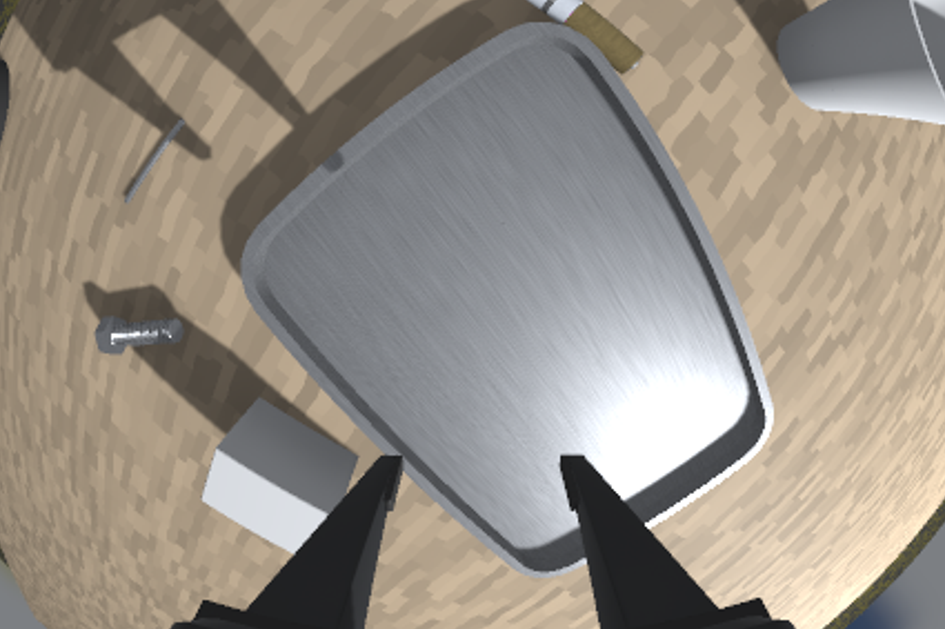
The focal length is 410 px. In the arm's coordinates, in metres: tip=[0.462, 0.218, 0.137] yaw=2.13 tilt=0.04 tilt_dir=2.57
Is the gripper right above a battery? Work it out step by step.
Battery: pixel (585, 23)
Where the gripper would land: (474, 362)
Offset right in the image ~ 0.043 m
Offset up in the image ~ 0.142 m
Image right, in the arm's axes = (cos(yaw), sin(yaw)) = (cos(2.13), sin(2.13)) = (-0.531, 0.848)
Image up, in the arm's axes = (-sin(yaw), cos(yaw)) = (-0.848, -0.531)
Move = offset right * image right + offset up * image up = 0.043 * (-0.531, 0.848) + 0.142 * (-0.848, -0.531) = (-0.143, -0.039) m
New position = tip + move = (0.462, 0.218) + (-0.143, -0.039) = (0.319, 0.179) m
Distance to move = sqrt((-0.143)**2 + (-0.039)**2) = 0.148 m
Lined up (within 0.02 m)? 0.148 >= 0.02, so no
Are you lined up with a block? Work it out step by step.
Block: pixel (276, 476)
Where the gripper would land: (474, 362)
Offset right in the image ~ -0.084 m
Offset up in the image ~ -0.034 m
Image right, in the arm's axes = (cos(yaw), sin(yaw)) = (cos(2.13), sin(2.13)) = (-0.531, 0.848)
Image up, in the arm's axes = (-sin(yaw), cos(yaw)) = (-0.848, -0.531)
Move = offset right * image right + offset up * image up = -0.084 * (-0.531, 0.848) + (-0.034) * (-0.848, -0.531) = (0.073, -0.053) m
New position = tip + move = (0.462, 0.218) + (0.073, -0.053) = (0.535, 0.165) m
Distance to move = sqrt(0.073**2 + (-0.053)**2) = 0.090 m
Lined up (within 0.02 m)? 0.090 >= 0.02, so no
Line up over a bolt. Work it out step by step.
Bolt: pixel (130, 334)
Where the gripper would land: (474, 362)
Offset right in the image ~ -0.174 m
Offset up in the image ~ 0.022 m
Image right, in the arm's axes = (cos(yaw), sin(yaw)) = (cos(2.13), sin(2.13)) = (-0.531, 0.848)
Image up, in the arm's axes = (-sin(yaw), cos(yaw)) = (-0.848, -0.531)
Move = offset right * image right + offset up * image up = -0.174 * (-0.531, 0.848) + 0.022 * (-0.848, -0.531) = (0.074, -0.159) m
New position = tip + move = (0.462, 0.218) + (0.074, -0.159) = (0.536, 0.059) m
Distance to move = sqrt(0.074**2 + (-0.159)**2) = 0.175 m
Lined up before moving (within 0.02 m)? 0.175 >= 0.02, so no
